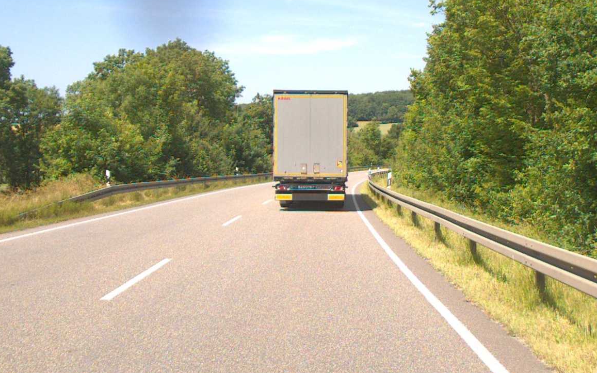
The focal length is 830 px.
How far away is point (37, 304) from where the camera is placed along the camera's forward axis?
9156 millimetres

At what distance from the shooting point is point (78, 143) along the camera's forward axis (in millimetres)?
41867

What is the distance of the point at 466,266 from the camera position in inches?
482

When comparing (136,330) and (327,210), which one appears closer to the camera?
(136,330)

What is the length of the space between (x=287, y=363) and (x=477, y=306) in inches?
136

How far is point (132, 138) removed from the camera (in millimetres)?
45567

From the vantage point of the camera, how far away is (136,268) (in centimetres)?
1234

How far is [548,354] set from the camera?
22.1 ft

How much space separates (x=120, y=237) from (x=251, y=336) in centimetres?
1089

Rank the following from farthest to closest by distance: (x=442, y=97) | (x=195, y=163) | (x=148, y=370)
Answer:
(x=195, y=163) → (x=442, y=97) → (x=148, y=370)

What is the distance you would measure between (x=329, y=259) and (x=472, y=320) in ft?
18.5

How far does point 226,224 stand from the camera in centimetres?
2168

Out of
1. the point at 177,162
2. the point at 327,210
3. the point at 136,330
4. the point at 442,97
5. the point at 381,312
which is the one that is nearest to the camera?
the point at 136,330

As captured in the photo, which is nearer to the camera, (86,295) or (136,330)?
(136,330)

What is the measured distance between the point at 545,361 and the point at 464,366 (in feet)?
2.29

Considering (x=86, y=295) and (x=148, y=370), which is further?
(x=86, y=295)

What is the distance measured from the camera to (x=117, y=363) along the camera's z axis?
6.54 metres

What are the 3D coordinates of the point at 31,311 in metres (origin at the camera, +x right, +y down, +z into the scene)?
(-2.82, 1.26, 8.92)

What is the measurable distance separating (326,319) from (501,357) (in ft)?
7.03

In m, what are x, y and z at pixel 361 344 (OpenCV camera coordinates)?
(0.56, 1.32, 7.36)

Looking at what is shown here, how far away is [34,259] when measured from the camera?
44.8 feet

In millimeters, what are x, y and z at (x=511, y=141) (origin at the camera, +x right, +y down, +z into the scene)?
(6959, -1405, 27031)

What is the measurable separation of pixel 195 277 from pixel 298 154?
53.5 ft
